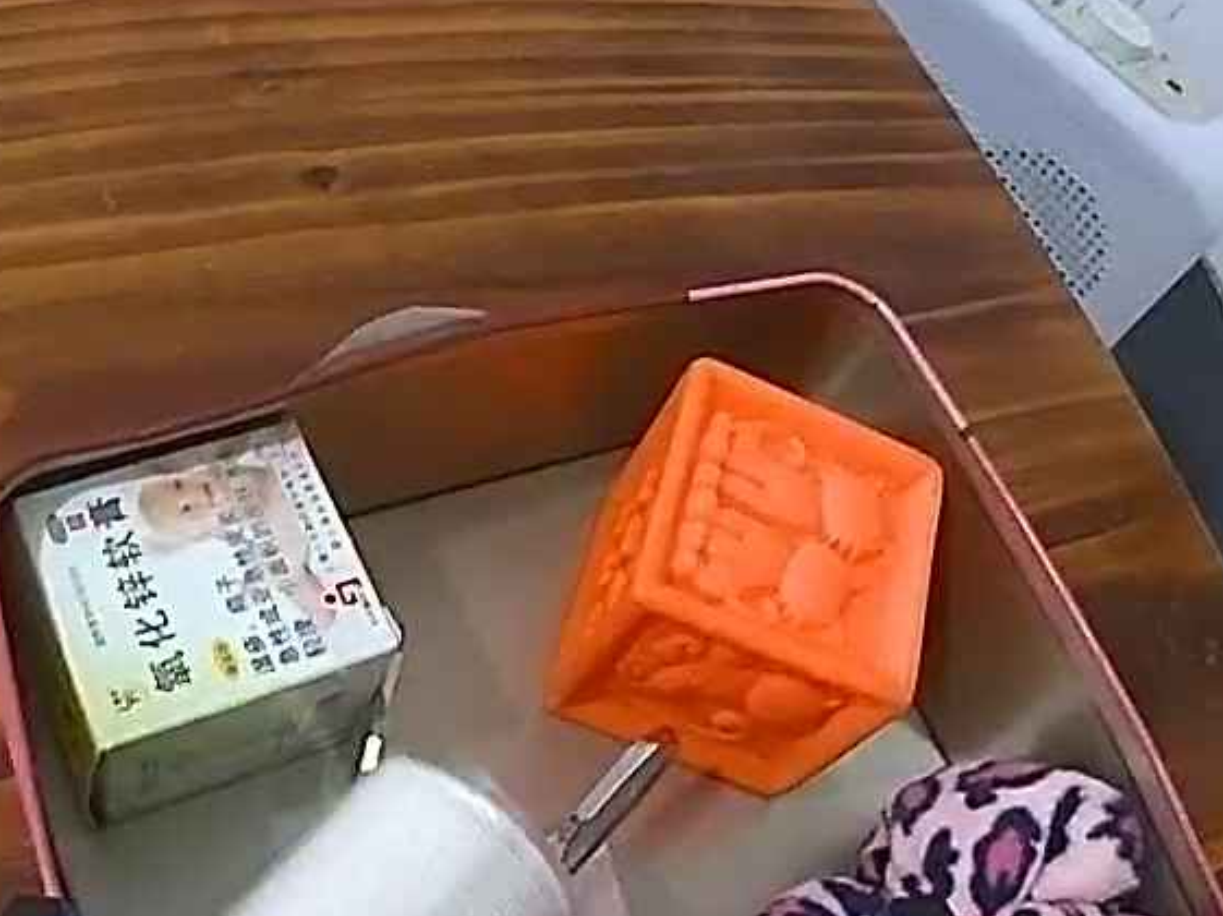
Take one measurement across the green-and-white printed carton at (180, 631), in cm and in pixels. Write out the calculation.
True size ~ 5.1 cm
Edge pixels: (55, 667), (372, 577)
Size in pixels = sqrt((372 - 55)**2 + (667 - 577)**2) = 330 px
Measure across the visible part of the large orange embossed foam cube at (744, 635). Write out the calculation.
True size ~ 7.3 cm
Edge pixels: (691, 772), (833, 410)
Size in pixels = sqrt((833 - 691)**2 + (772 - 410)**2) = 389 px
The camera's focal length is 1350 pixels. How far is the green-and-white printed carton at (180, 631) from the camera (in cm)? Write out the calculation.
Distance = focal length * true size / size in pixels = 1350 * 5.1 / 330 = 20.9 cm
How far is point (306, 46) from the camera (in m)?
0.333
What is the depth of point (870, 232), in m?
0.351
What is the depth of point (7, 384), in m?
0.266
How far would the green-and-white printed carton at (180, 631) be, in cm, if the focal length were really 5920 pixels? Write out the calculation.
Distance = focal length * true size / size in pixels = 5920 * 5.1 / 330 = 91.5 cm
